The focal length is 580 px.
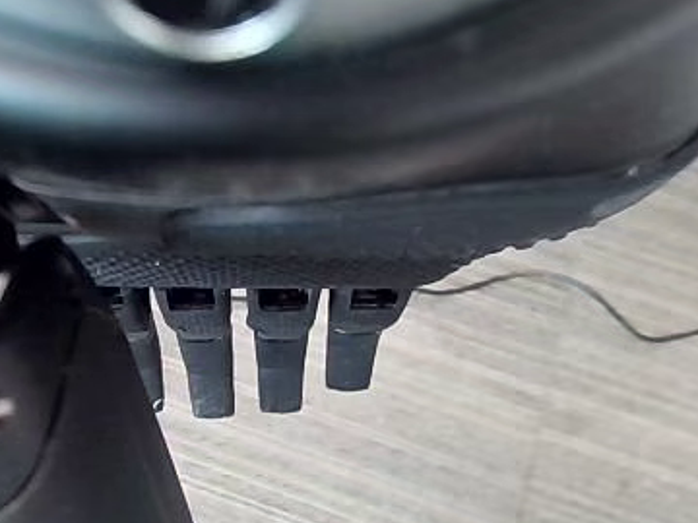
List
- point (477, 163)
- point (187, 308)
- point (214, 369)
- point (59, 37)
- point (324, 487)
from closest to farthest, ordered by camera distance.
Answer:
point (59, 37) < point (477, 163) < point (187, 308) < point (214, 369) < point (324, 487)

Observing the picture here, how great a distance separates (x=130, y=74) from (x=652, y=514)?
0.775 metres

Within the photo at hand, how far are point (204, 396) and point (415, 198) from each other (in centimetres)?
12.7

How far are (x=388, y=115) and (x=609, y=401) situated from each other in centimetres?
74.1

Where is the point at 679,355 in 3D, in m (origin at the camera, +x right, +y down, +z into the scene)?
(0.384, 0.115, 0.739)

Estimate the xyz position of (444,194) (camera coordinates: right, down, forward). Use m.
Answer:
(0.010, -0.007, 0.069)

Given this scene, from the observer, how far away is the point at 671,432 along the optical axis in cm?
70.5

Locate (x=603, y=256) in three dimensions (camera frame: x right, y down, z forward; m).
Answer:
(0.308, -0.001, 0.775)

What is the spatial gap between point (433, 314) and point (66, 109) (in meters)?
0.699

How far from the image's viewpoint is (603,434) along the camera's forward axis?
0.696 metres

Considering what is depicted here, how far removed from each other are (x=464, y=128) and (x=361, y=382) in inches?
5.07

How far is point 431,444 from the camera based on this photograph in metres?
0.674

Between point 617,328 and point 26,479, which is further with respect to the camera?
point 617,328

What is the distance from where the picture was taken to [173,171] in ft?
0.182

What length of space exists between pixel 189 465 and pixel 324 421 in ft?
0.554

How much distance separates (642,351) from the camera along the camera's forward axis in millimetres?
736

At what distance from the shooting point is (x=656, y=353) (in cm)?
73.7

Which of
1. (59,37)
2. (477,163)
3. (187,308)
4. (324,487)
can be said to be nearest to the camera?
(59,37)

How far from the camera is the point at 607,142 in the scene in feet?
0.229

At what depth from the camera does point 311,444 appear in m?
0.661

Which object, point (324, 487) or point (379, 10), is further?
point (324, 487)

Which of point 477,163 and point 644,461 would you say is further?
point 644,461

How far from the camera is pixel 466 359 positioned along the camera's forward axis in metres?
0.715
